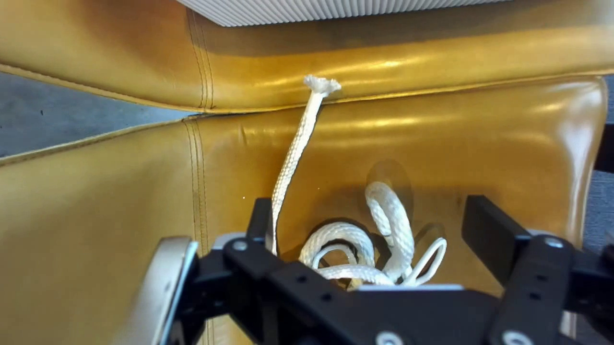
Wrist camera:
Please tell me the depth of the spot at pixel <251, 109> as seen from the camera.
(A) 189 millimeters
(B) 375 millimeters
(B)
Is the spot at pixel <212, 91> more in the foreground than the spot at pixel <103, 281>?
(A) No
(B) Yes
(A)
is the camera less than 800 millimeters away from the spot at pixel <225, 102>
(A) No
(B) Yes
(B)
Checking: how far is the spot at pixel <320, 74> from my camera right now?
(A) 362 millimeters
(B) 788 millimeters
(A)
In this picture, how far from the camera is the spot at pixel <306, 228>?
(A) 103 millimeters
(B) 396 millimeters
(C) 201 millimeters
(B)
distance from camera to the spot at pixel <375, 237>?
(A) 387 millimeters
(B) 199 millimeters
(A)
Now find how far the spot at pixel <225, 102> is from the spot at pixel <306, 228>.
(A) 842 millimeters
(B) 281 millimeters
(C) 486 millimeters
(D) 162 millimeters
(D)
